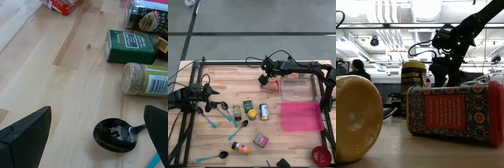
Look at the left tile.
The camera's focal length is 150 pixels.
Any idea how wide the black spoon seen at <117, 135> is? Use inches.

1.5

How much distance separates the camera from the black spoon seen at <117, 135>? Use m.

0.160

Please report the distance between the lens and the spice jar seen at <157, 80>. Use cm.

19.5

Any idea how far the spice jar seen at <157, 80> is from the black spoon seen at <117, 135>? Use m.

0.091

